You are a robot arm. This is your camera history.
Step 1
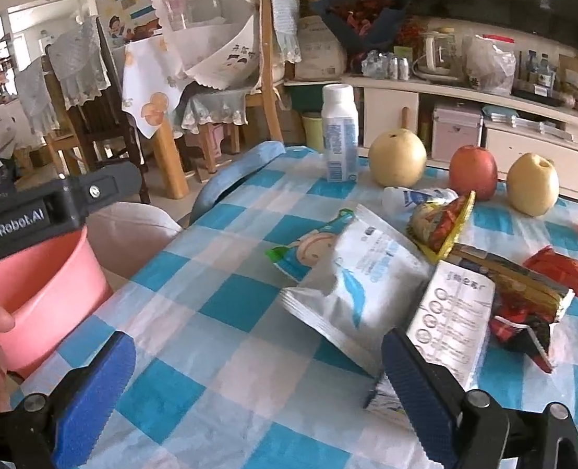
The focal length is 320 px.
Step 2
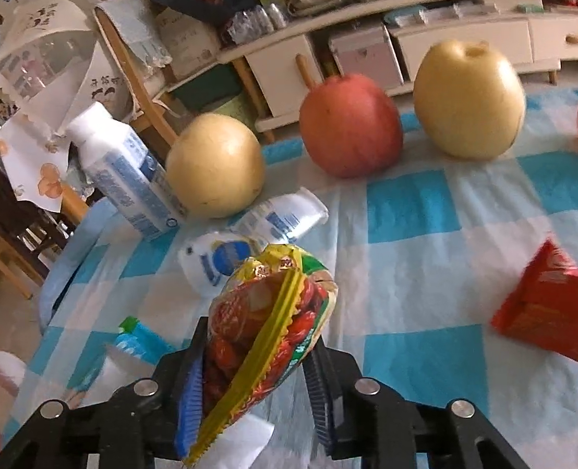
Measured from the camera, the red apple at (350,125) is 7.6 inches away.
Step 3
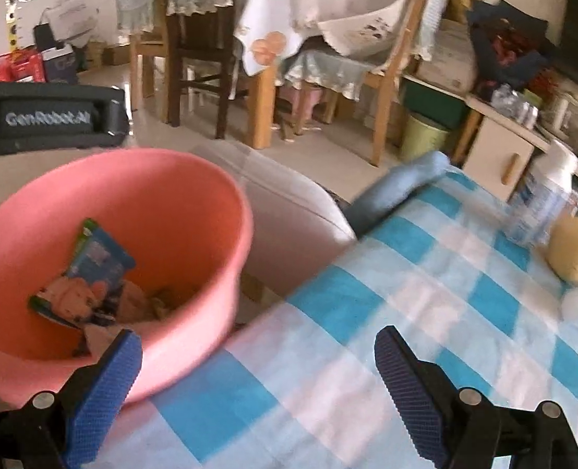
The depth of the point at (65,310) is 9.2 inches.
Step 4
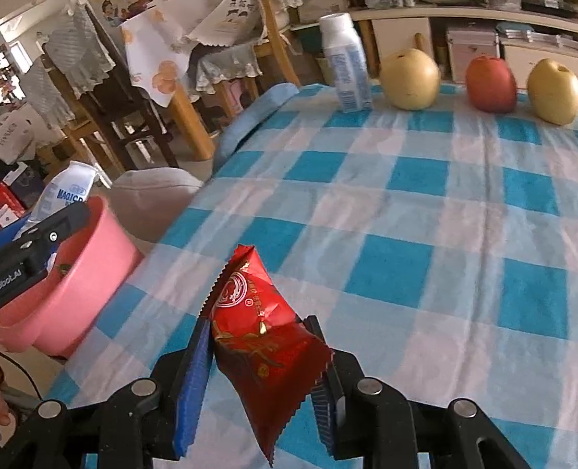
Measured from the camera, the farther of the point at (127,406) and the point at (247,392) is the point at (247,392).
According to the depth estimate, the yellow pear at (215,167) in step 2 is 8.6 inches from the camera.
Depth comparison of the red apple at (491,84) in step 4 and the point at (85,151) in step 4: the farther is the point at (85,151) in step 4.
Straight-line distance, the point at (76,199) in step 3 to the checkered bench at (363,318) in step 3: 10.3 inches.
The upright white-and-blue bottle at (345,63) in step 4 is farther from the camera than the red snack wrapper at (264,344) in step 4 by 10.2 inches.
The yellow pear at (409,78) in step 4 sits 13.2 inches from the camera.
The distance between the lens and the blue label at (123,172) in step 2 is 9.3 inches.
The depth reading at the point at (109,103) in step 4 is 50.9 inches.
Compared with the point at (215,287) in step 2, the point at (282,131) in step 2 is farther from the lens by 44.9 inches.
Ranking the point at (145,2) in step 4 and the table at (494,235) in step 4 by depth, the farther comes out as the point at (145,2) in step 4.
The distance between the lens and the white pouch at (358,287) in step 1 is 9.1 inches.
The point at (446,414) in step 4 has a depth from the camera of 2.7 inches.
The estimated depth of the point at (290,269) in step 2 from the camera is 3.6 inches.
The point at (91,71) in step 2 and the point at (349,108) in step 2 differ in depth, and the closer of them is the point at (349,108) in step 2.
